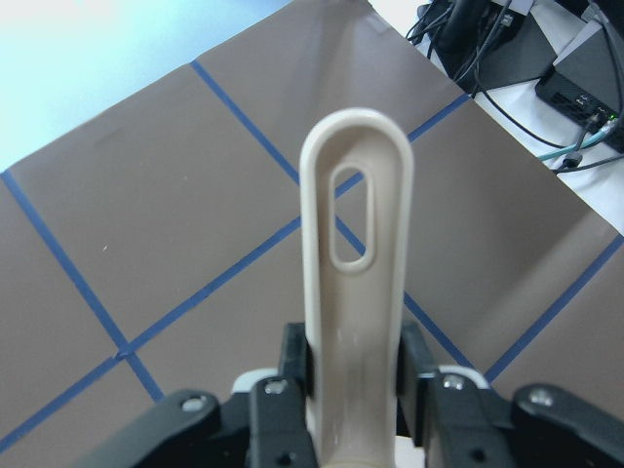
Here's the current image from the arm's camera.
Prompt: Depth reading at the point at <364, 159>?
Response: roughly 5.3 inches

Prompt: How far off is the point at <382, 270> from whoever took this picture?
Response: roughly 5.7 inches

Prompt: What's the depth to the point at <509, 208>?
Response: roughly 19.7 inches

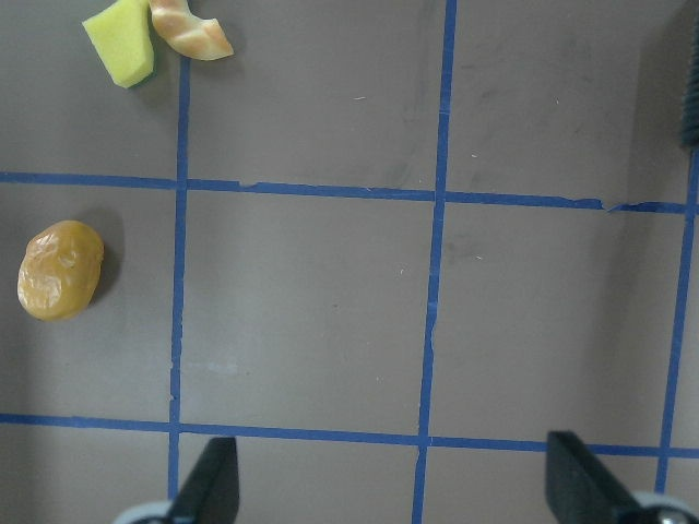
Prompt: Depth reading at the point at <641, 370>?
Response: roughly 19.2 inches

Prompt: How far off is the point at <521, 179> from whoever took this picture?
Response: roughly 18.7 inches

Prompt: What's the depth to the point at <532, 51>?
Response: roughly 18.3 inches

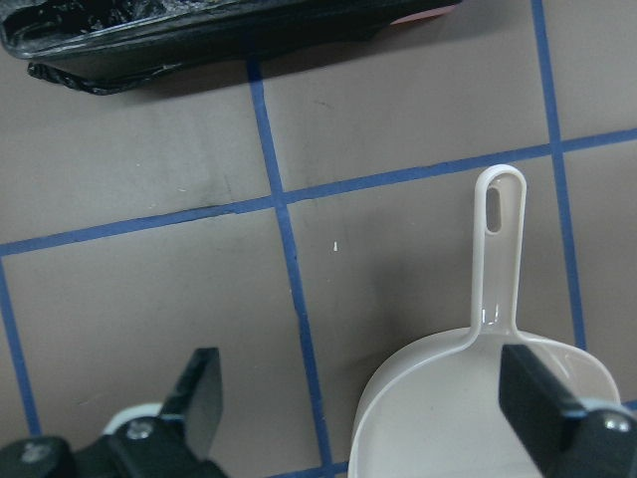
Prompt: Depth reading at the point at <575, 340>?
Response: roughly 16.2 inches

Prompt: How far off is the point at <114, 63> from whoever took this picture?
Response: roughly 12.4 inches

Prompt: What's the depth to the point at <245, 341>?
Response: roughly 15.6 inches

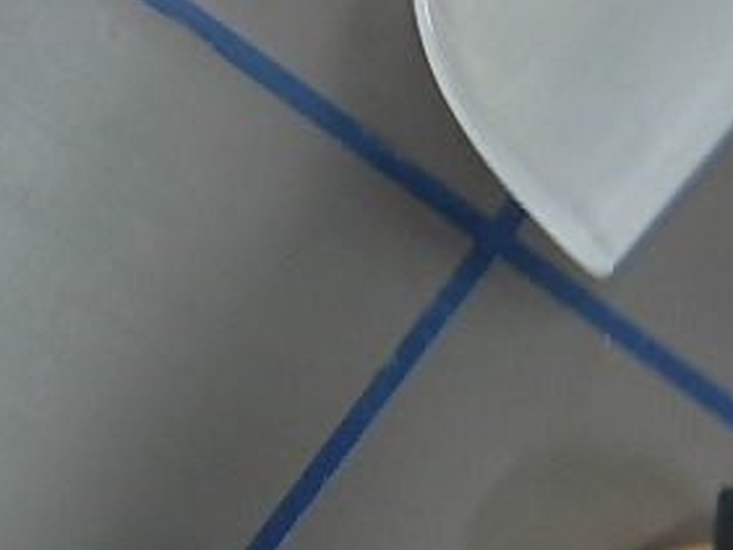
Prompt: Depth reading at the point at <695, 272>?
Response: roughly 18.7 inches

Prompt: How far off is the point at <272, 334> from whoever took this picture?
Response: roughly 18.0 inches

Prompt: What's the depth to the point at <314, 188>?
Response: roughly 17.6 inches

